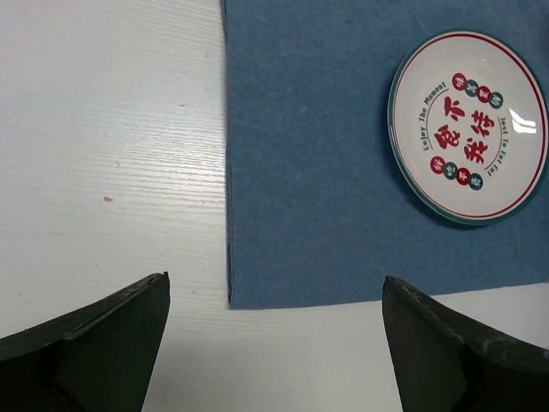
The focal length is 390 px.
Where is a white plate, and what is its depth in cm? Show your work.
Pixel: (469, 124)
Edge pixels: (439, 34), (500, 219)
Span in the image = √((500 − 439)² + (219 − 34)²) = 195 px
Real span ≈ 19.7 cm
Depth = focal length × real span / span in the image = 390 × 19.7 / 195 = 39.4 cm
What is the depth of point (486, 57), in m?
0.408
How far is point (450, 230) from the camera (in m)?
0.398
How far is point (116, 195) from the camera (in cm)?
31.7
